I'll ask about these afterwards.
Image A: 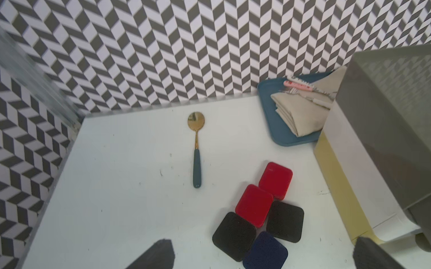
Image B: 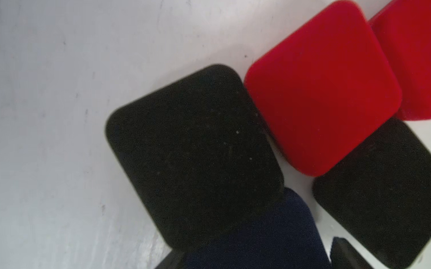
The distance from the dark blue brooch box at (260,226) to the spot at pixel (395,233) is 3.0 in.
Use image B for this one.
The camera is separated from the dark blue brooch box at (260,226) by 3.0 in.
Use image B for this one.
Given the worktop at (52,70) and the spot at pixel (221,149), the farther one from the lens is the worktop at (52,70).
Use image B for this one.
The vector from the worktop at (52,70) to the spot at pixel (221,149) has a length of 3.4 in.
